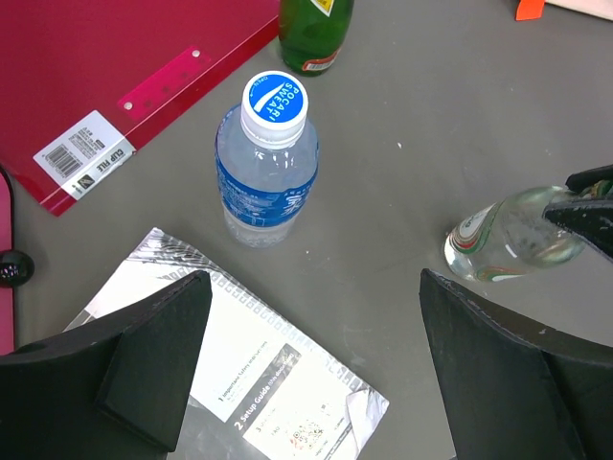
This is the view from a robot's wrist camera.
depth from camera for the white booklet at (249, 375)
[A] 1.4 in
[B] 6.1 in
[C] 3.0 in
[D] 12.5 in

D

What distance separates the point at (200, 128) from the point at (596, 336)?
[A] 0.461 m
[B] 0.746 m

A

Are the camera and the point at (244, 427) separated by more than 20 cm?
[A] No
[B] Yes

B

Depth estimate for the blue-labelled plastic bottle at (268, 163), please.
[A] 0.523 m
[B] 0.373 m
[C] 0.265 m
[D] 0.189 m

D

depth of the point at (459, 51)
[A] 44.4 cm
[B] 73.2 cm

A

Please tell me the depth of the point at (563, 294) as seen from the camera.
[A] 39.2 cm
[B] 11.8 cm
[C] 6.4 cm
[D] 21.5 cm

A

